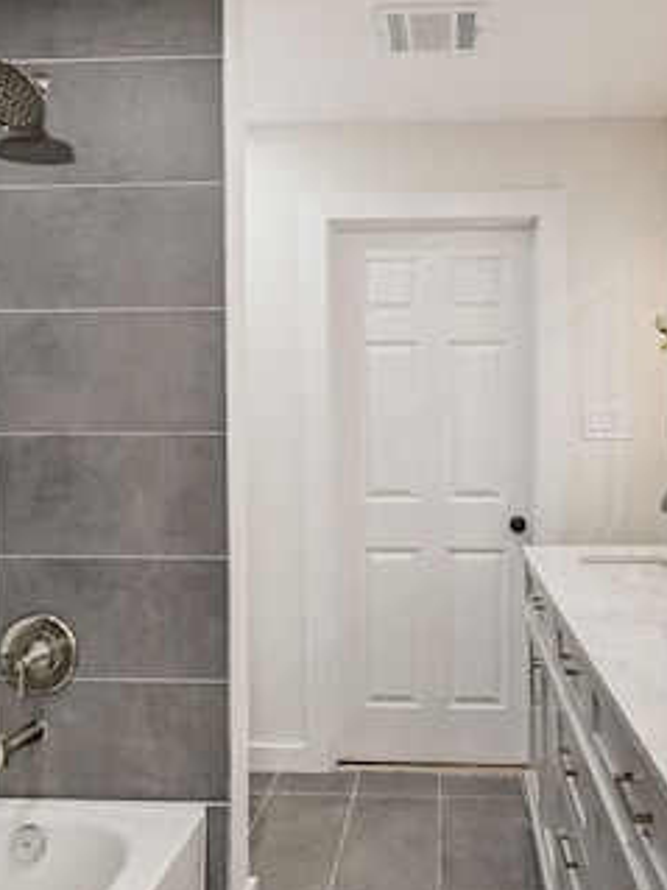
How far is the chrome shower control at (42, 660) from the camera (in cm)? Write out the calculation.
Endpoints: (39, 612), (38, 695)
Physical size ≈ 20.5 cm
Size in the image = √((39 − 38)² + (695 − 612)²) = 83 px
Focal length ≈ 830 px
Distance = focal length × physical size / size in the image = 830 × 20.5 / 83 = 205.0 cm
